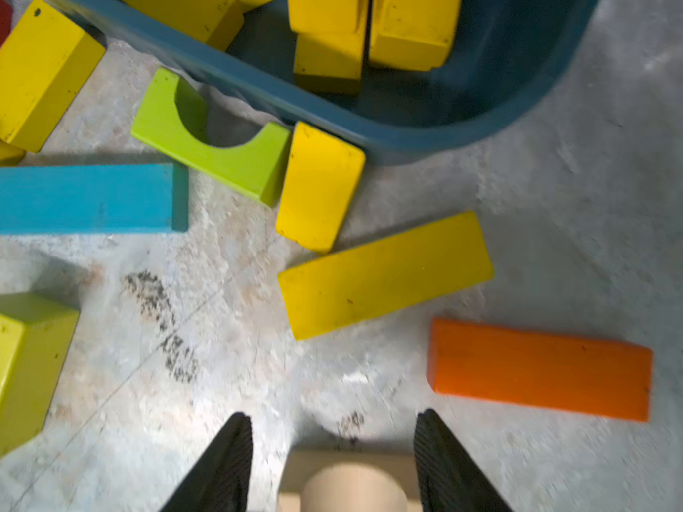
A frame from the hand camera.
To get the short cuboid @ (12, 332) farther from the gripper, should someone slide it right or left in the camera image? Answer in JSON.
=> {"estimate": "left"}
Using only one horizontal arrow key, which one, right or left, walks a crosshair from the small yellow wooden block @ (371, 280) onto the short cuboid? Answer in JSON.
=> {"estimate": "left"}
